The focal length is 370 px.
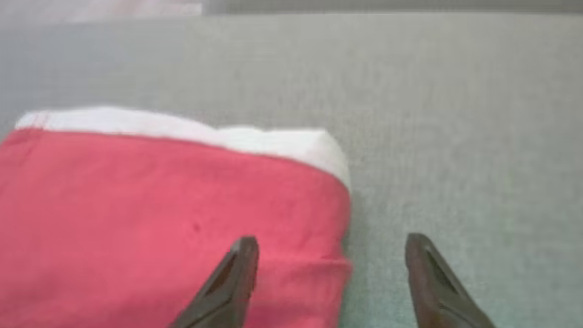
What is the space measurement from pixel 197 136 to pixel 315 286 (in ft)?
0.260

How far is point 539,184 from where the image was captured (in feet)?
0.530

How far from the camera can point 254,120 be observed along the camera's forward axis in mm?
219

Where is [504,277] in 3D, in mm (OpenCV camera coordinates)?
(86, 45, 136)

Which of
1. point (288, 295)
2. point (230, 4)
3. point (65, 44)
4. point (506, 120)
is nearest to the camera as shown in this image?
point (288, 295)

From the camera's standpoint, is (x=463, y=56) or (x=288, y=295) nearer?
(x=288, y=295)

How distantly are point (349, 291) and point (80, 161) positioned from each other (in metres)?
0.120

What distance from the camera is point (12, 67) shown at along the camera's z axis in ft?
1.050

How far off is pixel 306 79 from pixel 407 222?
0.403ft

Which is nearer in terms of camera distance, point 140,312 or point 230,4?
point 140,312

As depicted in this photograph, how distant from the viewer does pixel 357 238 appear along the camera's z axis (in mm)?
157

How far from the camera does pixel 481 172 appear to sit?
0.171 meters

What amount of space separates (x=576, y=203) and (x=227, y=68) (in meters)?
0.221

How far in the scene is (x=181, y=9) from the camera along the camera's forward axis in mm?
1206

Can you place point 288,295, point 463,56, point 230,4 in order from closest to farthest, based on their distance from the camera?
1. point 288,295
2. point 463,56
3. point 230,4

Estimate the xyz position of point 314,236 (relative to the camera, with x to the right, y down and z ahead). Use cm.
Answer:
(0.8, 2.5, 12.5)

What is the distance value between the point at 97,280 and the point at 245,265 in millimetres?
58

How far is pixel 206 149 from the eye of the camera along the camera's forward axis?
0.491ft

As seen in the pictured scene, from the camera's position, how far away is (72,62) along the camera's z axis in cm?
30.9

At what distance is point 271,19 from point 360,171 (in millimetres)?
183

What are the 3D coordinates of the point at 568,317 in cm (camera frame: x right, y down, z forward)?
(10.5, 5.7, 12.2)

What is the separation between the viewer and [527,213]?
0.152 metres

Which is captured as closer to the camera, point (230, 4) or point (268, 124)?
point (268, 124)
